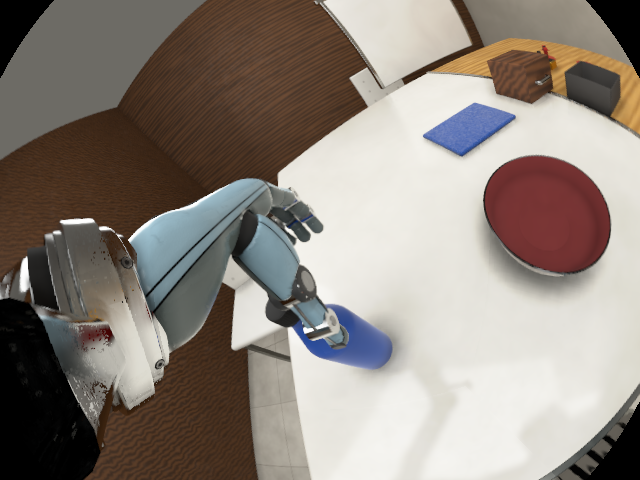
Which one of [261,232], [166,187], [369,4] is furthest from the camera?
[166,187]

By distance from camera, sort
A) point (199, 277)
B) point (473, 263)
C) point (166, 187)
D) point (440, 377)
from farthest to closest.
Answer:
point (166, 187), point (473, 263), point (440, 377), point (199, 277)

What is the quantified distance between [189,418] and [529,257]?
5.151 feet

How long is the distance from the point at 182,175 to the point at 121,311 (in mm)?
2600

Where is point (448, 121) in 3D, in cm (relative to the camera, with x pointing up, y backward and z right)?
(36.2, -50.8, 39.2)

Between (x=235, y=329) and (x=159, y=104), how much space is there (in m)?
2.37

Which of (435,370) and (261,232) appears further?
(435,370)

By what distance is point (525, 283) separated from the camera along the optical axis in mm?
213

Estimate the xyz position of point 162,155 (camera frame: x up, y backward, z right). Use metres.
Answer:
(0.944, -1.835, -1.760)

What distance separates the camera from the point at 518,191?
27.1cm

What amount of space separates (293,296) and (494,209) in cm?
36.3

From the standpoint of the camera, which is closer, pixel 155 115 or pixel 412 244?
pixel 412 244

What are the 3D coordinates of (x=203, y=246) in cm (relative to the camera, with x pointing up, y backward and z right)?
(-0.2, -6.6, -4.0)

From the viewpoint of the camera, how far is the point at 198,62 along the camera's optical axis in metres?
1.39

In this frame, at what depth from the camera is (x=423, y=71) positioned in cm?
178.1

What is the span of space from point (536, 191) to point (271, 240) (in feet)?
1.49

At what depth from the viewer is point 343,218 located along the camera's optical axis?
0.57m

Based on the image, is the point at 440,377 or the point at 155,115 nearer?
the point at 440,377

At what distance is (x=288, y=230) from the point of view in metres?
0.70

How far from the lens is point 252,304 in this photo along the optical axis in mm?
1043

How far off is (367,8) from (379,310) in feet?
5.01

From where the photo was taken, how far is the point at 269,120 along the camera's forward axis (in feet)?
6.48

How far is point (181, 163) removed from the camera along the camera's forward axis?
2.03 meters
